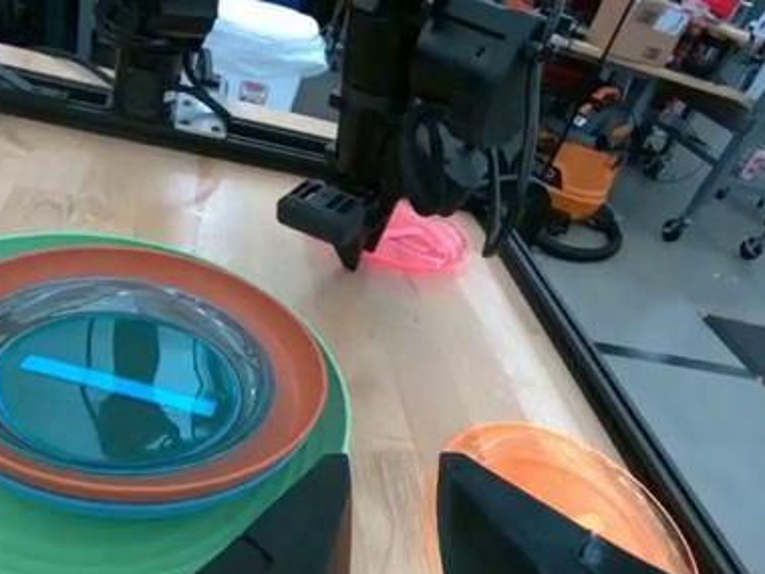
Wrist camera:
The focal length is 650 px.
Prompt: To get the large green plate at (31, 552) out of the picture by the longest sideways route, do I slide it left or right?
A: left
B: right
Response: B

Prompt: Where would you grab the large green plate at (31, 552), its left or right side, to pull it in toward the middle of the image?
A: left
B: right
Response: B

